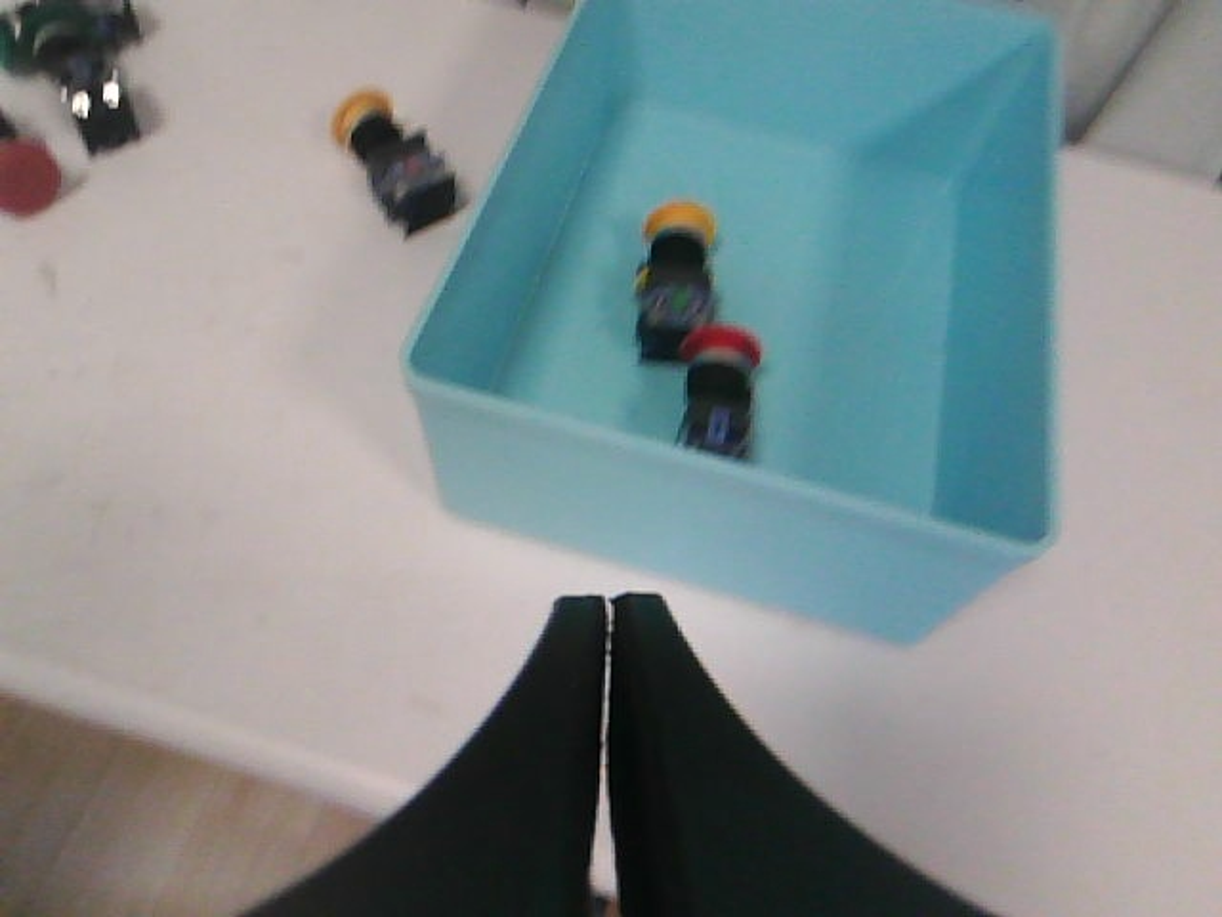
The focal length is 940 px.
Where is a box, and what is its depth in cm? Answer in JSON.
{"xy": [867, 142], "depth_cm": 56.0}
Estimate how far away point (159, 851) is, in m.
0.97
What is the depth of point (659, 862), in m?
0.06
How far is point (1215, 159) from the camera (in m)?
0.59
